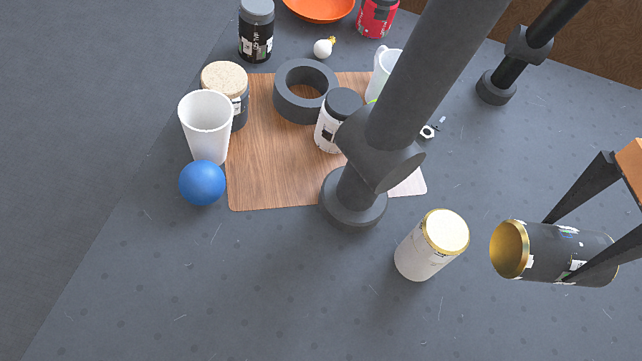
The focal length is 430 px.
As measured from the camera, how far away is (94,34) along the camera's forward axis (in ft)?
5.948

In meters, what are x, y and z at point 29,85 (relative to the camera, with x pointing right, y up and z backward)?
(-1.113, 0.363, -1.632)

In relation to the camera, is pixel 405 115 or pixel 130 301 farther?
pixel 130 301

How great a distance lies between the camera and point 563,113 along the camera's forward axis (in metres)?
0.886

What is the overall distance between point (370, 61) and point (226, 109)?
36.4 centimetres

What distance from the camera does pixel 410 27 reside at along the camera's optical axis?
939 mm

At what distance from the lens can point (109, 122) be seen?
5.294 feet

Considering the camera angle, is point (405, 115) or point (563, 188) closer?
point (405, 115)

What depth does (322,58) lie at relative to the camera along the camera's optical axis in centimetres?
82.9

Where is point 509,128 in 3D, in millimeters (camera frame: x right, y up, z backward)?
(368, 102, -836)

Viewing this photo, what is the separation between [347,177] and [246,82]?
0.707ft

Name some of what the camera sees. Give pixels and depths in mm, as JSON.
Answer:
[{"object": "bulb", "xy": [324, 47], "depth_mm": 812}, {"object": "ball", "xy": [201, 183], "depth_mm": 591}, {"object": "jar", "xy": [334, 116], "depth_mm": 647}, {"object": "cup", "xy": [207, 117], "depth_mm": 652}]

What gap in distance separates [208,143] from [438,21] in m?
0.359

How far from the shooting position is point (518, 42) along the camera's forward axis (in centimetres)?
74.4

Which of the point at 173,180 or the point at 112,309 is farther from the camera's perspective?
the point at 173,180

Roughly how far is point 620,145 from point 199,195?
82.9 cm

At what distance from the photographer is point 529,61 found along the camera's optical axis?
2.513ft

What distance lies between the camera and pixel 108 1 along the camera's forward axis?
1923 mm
